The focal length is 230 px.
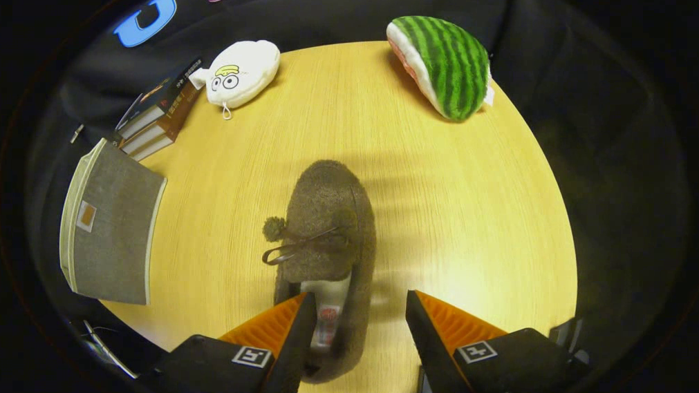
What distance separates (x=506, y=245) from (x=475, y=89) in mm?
241

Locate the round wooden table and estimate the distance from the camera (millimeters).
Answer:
[465, 205], 243 millimeters

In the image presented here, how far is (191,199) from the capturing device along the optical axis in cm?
30.9

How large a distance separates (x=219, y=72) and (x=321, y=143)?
0.909 feet

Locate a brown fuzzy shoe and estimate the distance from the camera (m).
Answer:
(325, 216), 0.186 m

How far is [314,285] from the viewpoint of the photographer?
0.157m

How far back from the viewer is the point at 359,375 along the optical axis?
17.1 centimetres

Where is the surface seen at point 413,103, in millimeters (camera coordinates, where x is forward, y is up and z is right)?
(331, 174, 102)

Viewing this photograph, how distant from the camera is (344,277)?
0.161m

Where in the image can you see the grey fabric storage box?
(110, 226)

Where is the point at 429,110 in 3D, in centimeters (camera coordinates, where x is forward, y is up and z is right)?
(32.1, 15.8, 12.3)

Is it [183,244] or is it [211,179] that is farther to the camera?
[211,179]

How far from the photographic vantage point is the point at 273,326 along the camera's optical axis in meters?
0.096

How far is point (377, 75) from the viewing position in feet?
1.254

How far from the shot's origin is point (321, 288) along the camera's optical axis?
15.5cm

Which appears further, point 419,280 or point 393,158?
point 393,158

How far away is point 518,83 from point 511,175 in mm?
656

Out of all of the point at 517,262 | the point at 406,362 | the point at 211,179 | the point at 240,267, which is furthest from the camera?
the point at 211,179

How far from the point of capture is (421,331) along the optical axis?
0.097 metres

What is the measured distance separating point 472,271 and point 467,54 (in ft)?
1.054

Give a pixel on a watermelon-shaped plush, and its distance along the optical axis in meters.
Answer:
(446, 63), 0.234 meters

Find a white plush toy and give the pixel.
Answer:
[243,73]
